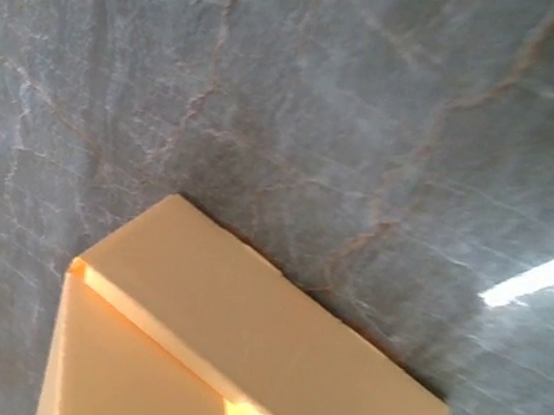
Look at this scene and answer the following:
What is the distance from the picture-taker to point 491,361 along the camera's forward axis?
5.56 inches

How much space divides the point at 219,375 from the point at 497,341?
7.0cm

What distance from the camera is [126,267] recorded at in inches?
5.29

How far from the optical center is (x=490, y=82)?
0.11 m

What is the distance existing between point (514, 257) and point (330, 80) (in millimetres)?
56

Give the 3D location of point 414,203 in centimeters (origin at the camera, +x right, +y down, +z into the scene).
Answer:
(3.1, -0.1, 12.8)

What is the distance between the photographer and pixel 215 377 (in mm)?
128

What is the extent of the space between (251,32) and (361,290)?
7.2 centimetres

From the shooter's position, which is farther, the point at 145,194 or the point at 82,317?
the point at 145,194

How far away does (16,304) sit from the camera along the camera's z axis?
0.26m

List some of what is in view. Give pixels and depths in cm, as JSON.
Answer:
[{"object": "box", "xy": [255, 327], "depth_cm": 14.2}]

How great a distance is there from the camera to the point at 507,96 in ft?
0.35

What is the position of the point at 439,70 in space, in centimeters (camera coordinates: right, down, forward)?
(3.1, -2.6, 11.0)

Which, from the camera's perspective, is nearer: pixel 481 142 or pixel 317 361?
pixel 481 142

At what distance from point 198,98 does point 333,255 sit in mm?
54

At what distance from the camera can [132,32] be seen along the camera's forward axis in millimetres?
140

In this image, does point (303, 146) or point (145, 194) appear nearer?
point (303, 146)

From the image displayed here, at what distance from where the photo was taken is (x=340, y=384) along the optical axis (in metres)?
0.14
